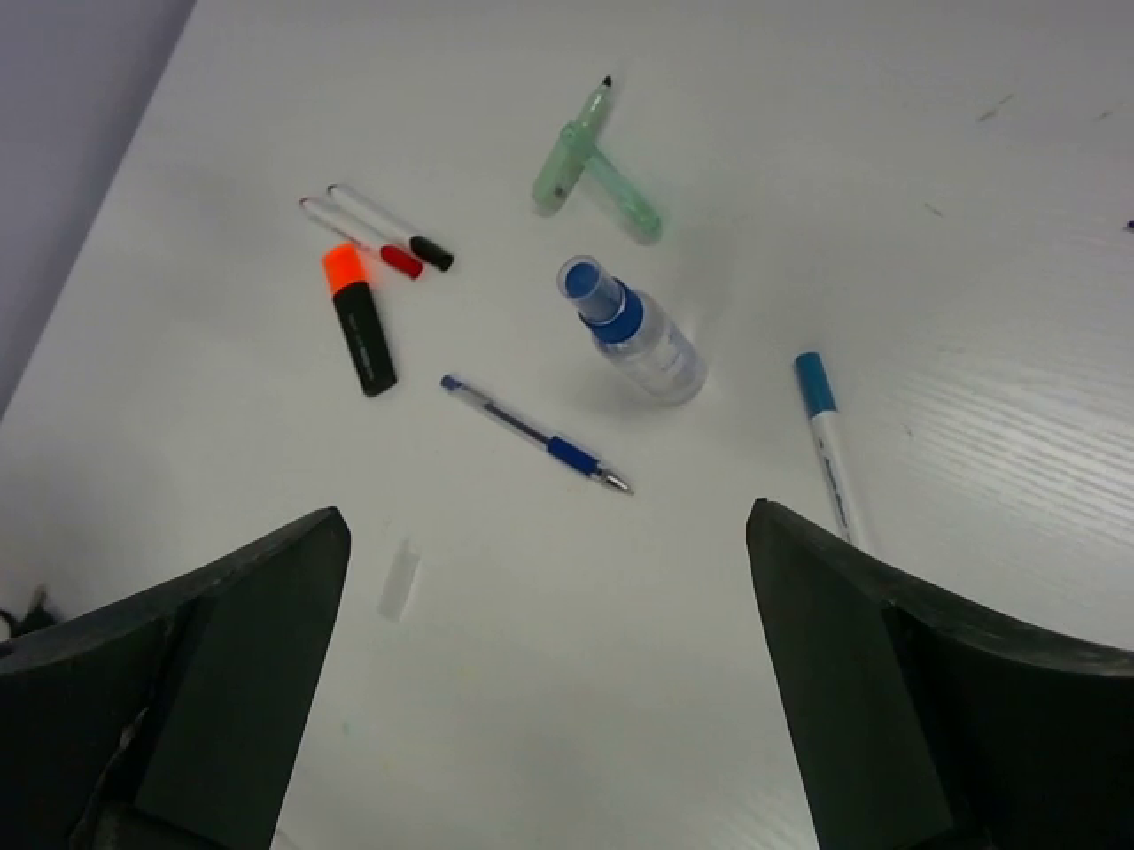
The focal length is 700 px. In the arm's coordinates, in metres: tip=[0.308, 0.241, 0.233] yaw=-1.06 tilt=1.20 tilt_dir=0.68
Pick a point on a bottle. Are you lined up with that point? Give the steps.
Bottle: pixel (635, 335)
Spot straight below the gripper: (739, 583)
Gap right in the image ≈ -0.014 m
Gap up in the image ≈ 0.089 m
Image right, in the arm's axes = (cos(yaw), sin(yaw)) = (cos(-1.06), sin(-1.06)) = (0.489, -0.872)
Image up, in the arm's axes = (-sin(yaw), cos(yaw)) = (0.872, 0.489)
Move = gap right * image right + gap up * image up = -0.014 * (0.489, -0.872) + 0.089 * (0.872, 0.489) = (0.071, 0.056) m
Goal = tip + move = (0.308, 0.241) + (0.071, 0.056) = (0.379, 0.297) m
Distance to move = sqrt(0.071^2 + 0.056^2) = 0.090 m
Lined up (within 0.02 m)? 0.090 >= 0.02, so no
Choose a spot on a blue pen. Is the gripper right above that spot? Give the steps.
Blue pen: pixel (553, 443)
Spot straight below the gripper: (739, 583)
Gap right in the image ≈ -0.090 m
Gap up in the image ≈ 0.077 m
Image right, in the arm's axes = (cos(yaw), sin(yaw)) = (cos(-1.06), sin(-1.06)) = (0.489, -0.872)
Image up, in the arm's axes = (-sin(yaw), cos(yaw)) = (0.872, 0.489)
Move = gap right * image right + gap up * image up = -0.090 * (0.489, -0.872) + 0.077 * (0.872, 0.489) = (0.023, 0.116) m
Goal = tip + move = (0.308, 0.241) + (0.023, 0.116) = (0.331, 0.357) m
Distance to move = sqrt(0.023^2 + 0.116^2) = 0.118 m
Lined up (within 0.02 m)? 0.118 >= 0.02, so no
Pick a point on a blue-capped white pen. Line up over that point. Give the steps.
Blue-capped white pen: pixel (808, 363)
Spot straight below the gripper: (739, 583)
Gap right in the image ≈ 0.044 m
Gap up in the image ≈ 0.098 m
Image right, in the arm's axes = (cos(yaw), sin(yaw)) = (cos(-1.06), sin(-1.06)) = (0.489, -0.872)
Image up, in the arm's axes = (-sin(yaw), cos(yaw)) = (0.872, 0.489)
Move = gap right * image right + gap up * image up = 0.044 * (0.489, -0.872) + 0.098 * (0.872, 0.489) = (0.107, 0.010) m
Goal = tip + move = (0.308, 0.241) + (0.107, 0.010) = (0.415, 0.251) m
Distance to move = sqrt(0.107^2 + 0.010^2) = 0.107 m
Lined up already (within 0.02 m)? 0.107 >= 0.02, so no
